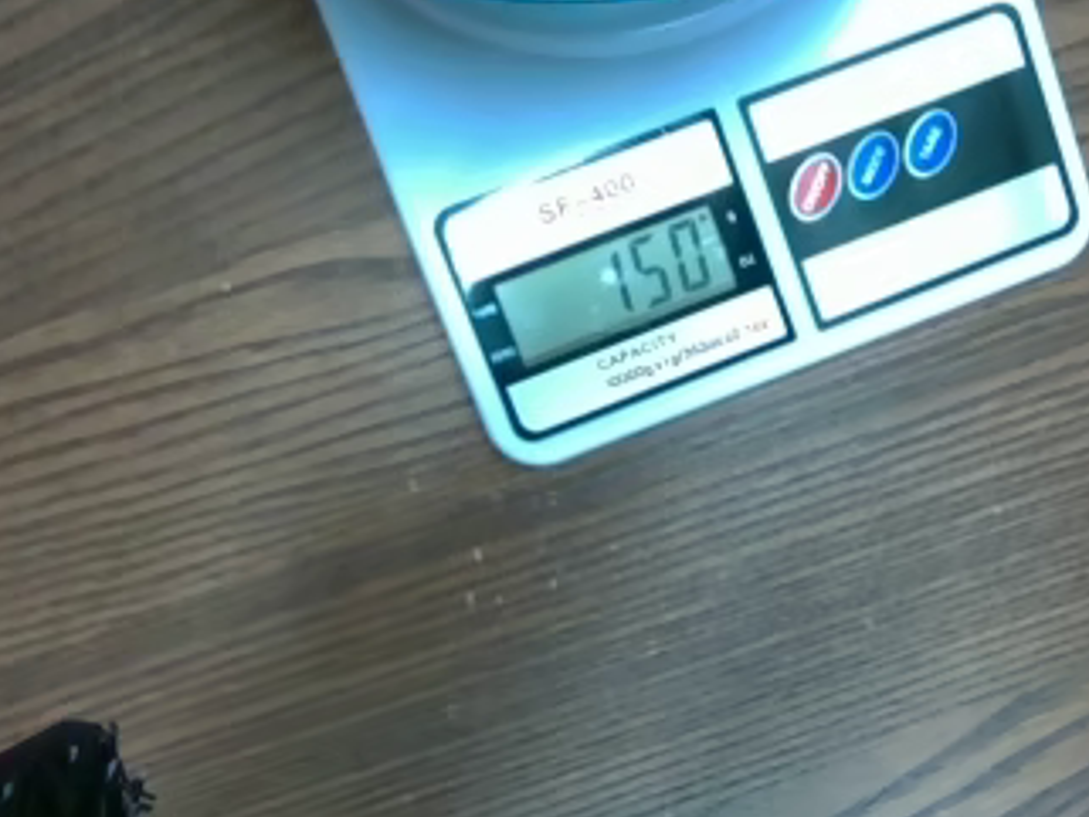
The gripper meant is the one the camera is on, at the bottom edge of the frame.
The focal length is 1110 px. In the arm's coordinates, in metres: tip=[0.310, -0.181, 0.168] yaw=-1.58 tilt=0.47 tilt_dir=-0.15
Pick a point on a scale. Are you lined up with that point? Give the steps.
Scale: at (700, 208)
Going straight down, the gripper lands at: (611, 546)
Gap right in the picture ≈ 0.018 m
Gap up in the picture ≈ 0.079 m
Picture right, in the arm's axes = (cos(yaw), sin(yaw)) = (cos(-1.58), sin(-1.58)) = (-0.009, -1.000)
Picture up, in the arm's axes = (-sin(yaw), cos(yaw)) = (1.000, -0.009)
Move = gap right × picture right + gap up × picture up = 0.018 × (-0.009, -1.000) + 0.079 × (1.000, -0.009) = (0.079, -0.019) m
Target = tip + move = (0.310, -0.181) + (0.079, -0.019) = (0.389, -0.200) m
Length of the move = √(0.079² + (-0.019)²) = 0.081 m
Lined up (within 0.02 m)? 0.081 ≥ 0.02, so no
